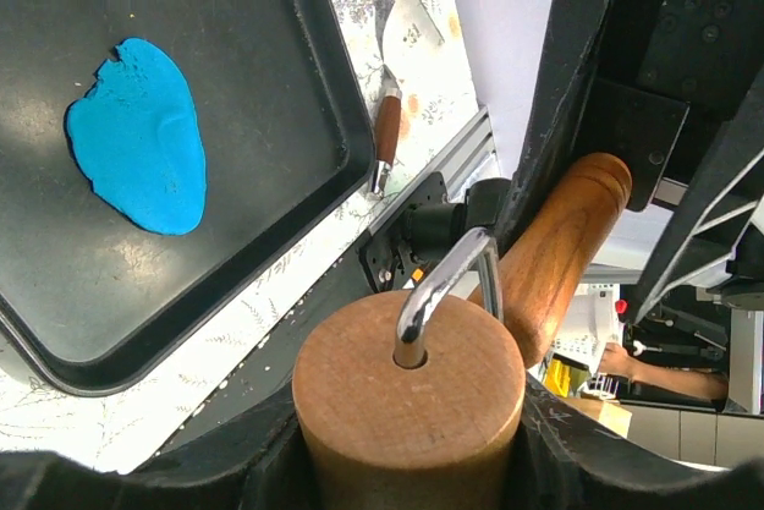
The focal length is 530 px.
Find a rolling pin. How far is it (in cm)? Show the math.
Pixel: (553, 251)
Endpoints: (522, 235), (584, 269)
Apparent size = √((584 - 522)² + (269 - 235)²) = 71 px
Real size ≈ 2.4 cm
Distance = focal length · real size / apparent size = 530 · 2.4 / 71 = 17.9 cm
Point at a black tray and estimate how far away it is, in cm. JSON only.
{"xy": [99, 290], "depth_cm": 30.0}
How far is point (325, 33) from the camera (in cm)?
45.3
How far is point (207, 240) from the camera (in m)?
0.364
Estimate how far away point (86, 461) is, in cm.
29.3
